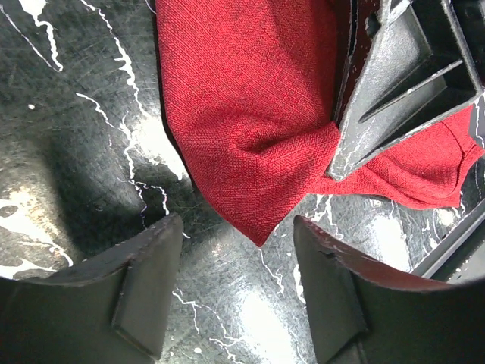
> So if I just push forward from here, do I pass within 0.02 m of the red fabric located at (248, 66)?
No
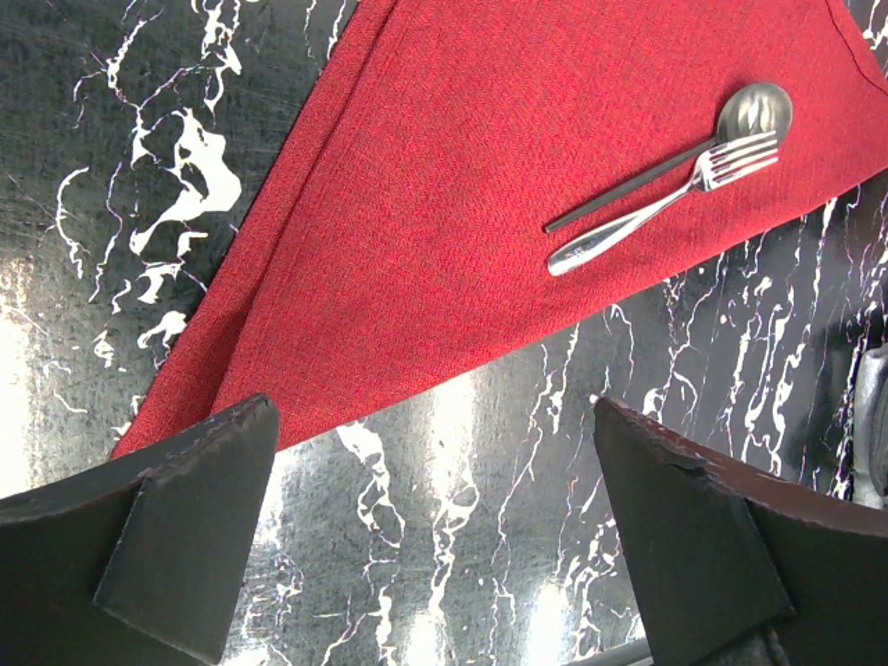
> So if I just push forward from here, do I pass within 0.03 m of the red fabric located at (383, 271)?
No
